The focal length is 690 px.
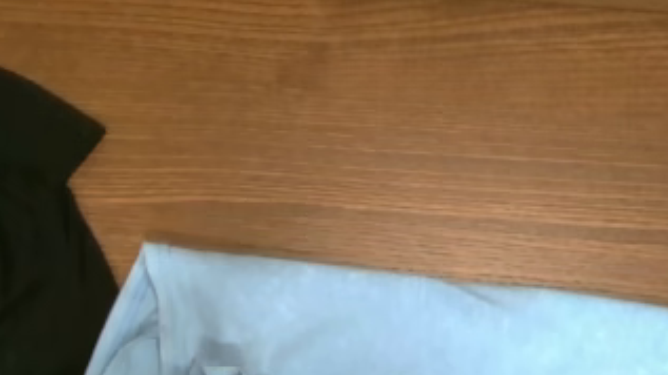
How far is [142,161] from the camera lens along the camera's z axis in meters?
0.465

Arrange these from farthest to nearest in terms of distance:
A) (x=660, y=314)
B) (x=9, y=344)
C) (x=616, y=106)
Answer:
(x=616, y=106)
(x=660, y=314)
(x=9, y=344)

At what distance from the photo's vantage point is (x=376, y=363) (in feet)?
1.416

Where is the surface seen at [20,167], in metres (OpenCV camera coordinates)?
(-0.209, -0.013, 0.449)

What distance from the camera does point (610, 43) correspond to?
50.5cm

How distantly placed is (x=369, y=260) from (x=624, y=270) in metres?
0.169

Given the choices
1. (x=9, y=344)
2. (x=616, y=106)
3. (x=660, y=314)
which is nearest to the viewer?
(x=9, y=344)

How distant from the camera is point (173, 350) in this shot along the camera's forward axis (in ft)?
1.403

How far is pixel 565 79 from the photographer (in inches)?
19.51

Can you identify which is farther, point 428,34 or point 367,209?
point 428,34

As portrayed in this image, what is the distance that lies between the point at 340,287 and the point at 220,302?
79 millimetres

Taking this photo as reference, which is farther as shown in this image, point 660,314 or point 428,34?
point 428,34

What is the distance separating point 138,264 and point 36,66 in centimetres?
16.3

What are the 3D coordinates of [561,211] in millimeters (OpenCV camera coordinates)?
(153, 17, 467)

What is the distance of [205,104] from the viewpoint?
18.86 inches

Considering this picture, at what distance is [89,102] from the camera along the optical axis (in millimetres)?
476

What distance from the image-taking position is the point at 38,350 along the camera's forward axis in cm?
41.5

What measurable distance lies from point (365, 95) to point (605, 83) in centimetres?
17.0

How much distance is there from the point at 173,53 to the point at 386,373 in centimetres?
26.5

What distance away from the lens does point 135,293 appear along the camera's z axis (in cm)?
43.5

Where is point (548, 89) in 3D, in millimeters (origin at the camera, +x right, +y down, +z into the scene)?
(150, -68, 493)

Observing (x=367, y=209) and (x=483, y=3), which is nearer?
(x=367, y=209)

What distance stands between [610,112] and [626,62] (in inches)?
1.64
